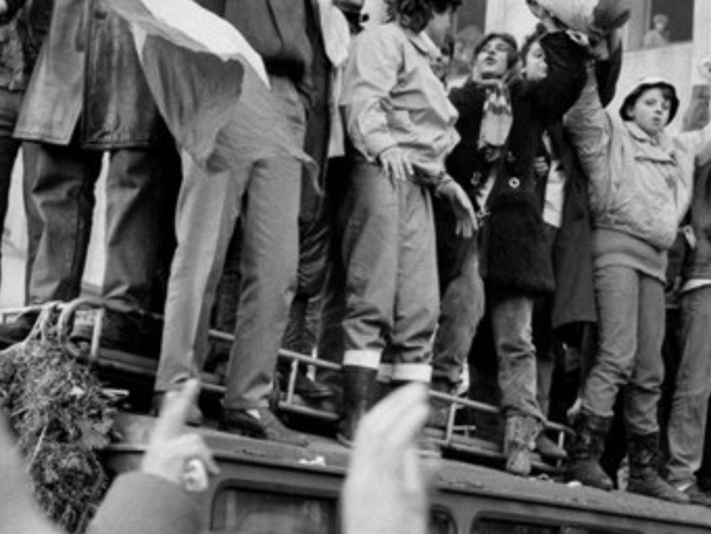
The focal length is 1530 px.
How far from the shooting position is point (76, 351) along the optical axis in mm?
5066

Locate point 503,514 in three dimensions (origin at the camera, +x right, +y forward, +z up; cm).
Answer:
(55, 572, -92)

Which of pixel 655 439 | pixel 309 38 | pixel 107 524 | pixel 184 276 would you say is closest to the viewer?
pixel 107 524

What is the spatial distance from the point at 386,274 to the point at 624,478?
7.76ft

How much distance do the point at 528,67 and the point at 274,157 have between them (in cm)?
199

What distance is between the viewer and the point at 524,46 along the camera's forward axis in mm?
7450

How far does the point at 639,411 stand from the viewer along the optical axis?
7.60 metres

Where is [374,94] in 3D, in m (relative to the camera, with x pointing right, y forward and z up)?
(0.08, 6.33, 0.71)

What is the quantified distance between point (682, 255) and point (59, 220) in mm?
3614

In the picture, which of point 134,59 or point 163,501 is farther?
point 134,59

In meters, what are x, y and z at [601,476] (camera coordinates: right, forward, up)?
(1.16, 7.20, -0.99)

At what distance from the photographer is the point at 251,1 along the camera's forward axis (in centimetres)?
590

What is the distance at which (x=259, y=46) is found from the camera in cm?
585

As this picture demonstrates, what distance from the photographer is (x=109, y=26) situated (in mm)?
5938

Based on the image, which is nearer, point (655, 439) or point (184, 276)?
point (184, 276)

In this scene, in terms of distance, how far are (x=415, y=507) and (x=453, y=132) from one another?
5073 millimetres

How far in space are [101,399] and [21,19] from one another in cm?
192

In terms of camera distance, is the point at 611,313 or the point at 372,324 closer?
the point at 372,324

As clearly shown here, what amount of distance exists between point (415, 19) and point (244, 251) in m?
1.55

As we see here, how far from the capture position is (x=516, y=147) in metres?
7.20

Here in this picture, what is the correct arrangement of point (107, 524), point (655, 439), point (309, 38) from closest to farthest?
point (107, 524), point (309, 38), point (655, 439)

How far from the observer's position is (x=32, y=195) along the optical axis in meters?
6.05

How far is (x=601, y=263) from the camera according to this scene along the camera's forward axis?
24.6 ft
